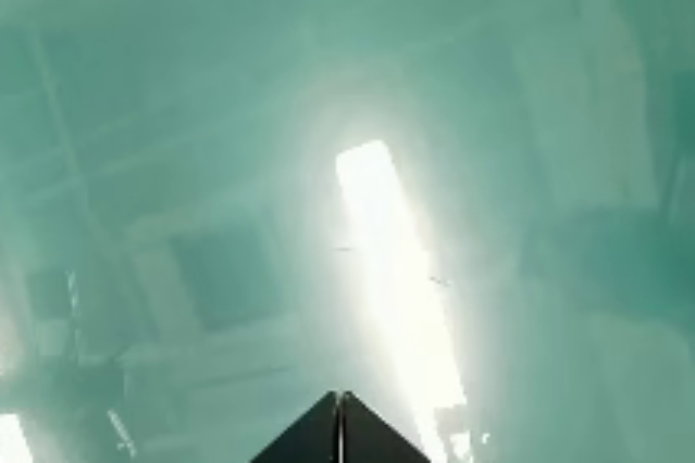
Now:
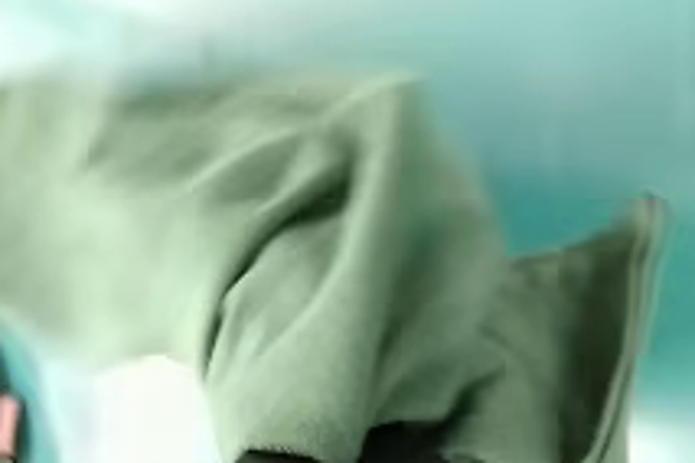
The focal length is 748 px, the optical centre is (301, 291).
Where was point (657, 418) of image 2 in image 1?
[356, 123]
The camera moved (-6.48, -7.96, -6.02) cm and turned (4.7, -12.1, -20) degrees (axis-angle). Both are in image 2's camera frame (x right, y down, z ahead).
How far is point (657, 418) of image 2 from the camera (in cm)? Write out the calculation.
Match in image 1: (356, 123)
Lens distortion: small
Corrected for the turn = (356, 123) rotated by (-4.7, 12.1, 20) degrees = (561, 237)
Disparity in y = 237 - 418 = -181 px
Pixels from centre = 237 - 291 = -54 px
Depth = (focal length · move down - pixels from centre · move ahead) / disparity = (748 · (-7.96) - (-54) · (-6.02)) / (-181) = (-5954.08 - 325.08) / (-181) = -6279.16 / (-181) = 34.7 cm
